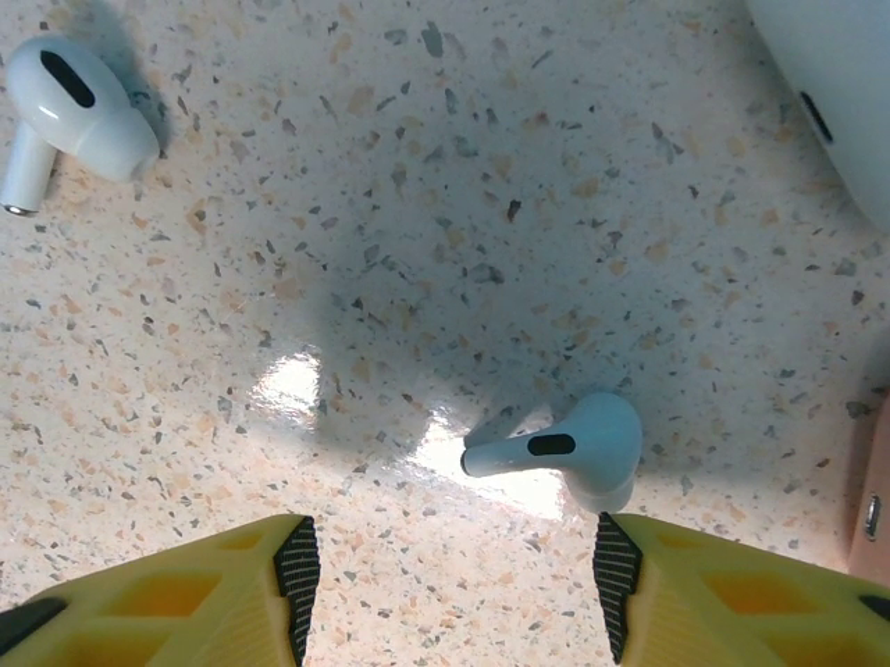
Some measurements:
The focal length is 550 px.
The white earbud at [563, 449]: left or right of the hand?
right
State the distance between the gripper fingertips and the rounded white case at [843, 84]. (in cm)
8.7 centimetres
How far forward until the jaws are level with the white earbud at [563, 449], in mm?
6 millimetres
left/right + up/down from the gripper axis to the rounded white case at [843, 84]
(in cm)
right: 4.9 centimetres; up: 7.1 centimetres
